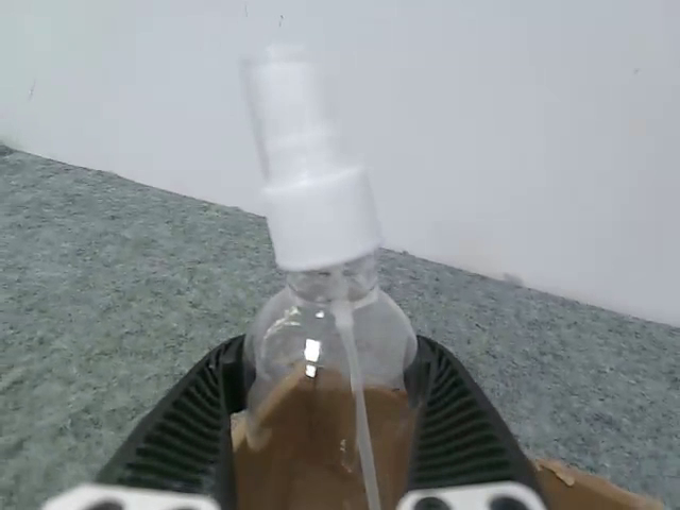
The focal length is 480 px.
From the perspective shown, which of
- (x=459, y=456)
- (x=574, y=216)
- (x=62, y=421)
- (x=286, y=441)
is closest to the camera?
(x=459, y=456)

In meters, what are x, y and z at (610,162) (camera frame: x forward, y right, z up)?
(0.342, 0.186, 0.067)

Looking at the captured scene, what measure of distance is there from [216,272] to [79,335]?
0.10m

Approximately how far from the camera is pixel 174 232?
40.7 cm

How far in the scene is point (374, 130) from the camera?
1.256 ft

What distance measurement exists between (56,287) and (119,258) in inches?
1.94

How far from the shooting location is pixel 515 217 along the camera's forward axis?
1.252ft

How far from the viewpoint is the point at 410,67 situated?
0.35 meters

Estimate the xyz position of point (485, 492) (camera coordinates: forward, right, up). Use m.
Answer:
(0.079, 0.022, -0.039)

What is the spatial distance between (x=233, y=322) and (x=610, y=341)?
28.0 centimetres

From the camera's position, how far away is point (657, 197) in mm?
343

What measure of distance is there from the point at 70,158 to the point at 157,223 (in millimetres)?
159

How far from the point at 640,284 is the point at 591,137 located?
0.13 metres

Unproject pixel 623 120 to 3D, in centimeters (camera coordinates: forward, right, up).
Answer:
(32.7, 18.6, 9.2)

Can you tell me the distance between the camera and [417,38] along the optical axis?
1.132ft

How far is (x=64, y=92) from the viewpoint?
1.495ft

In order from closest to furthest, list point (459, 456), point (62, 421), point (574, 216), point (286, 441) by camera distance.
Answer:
1. point (459, 456)
2. point (286, 441)
3. point (62, 421)
4. point (574, 216)

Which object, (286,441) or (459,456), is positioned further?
(286,441)

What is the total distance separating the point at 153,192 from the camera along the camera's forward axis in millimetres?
451

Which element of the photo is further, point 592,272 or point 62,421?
point 592,272

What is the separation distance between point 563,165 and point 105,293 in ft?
1.11

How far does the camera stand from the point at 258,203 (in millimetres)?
452
